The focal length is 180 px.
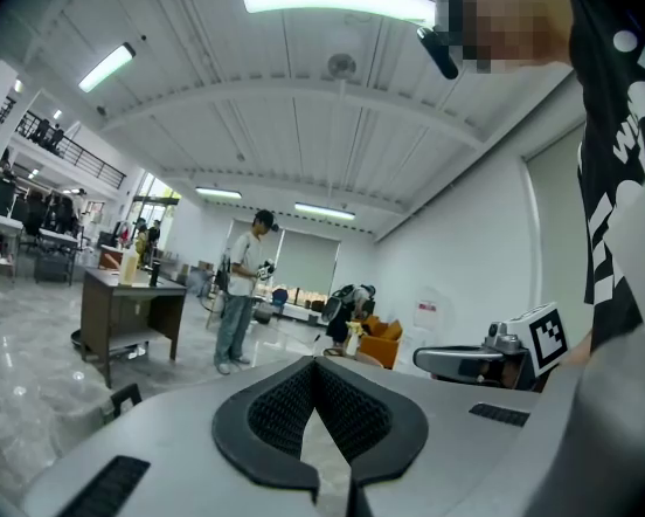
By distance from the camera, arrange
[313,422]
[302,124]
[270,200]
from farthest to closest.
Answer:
[270,200] → [302,124] → [313,422]

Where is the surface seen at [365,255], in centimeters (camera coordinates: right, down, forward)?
(113.0, -8.2, 464.4)

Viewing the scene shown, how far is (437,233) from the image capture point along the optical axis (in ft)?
7.614

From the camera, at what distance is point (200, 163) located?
289.9 centimetres

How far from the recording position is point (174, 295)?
133.7 cm

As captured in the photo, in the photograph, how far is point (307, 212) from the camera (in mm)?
4450

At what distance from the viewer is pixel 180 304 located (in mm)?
1330

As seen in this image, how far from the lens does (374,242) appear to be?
15.474 ft

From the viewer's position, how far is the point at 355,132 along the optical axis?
191.3 centimetres

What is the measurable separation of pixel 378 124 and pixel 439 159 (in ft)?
3.039

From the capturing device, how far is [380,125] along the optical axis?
5.684ft

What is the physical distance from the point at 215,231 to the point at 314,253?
2.870 meters

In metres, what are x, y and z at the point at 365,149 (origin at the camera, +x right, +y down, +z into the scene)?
(0.575, -1.453, 2.147)

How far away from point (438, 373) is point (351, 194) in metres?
3.335

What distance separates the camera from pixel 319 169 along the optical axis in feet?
9.033

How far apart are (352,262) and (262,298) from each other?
2.496m

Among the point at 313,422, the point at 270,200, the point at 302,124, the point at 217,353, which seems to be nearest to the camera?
the point at 313,422

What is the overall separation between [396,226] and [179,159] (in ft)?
16.066

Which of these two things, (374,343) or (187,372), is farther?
(374,343)

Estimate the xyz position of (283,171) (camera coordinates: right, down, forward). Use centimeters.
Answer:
(-68.1, -156.7, 296.1)

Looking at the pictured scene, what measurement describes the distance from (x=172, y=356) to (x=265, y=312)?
7.558 feet

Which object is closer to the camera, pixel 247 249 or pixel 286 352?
pixel 247 249

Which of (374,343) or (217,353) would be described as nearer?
(217,353)
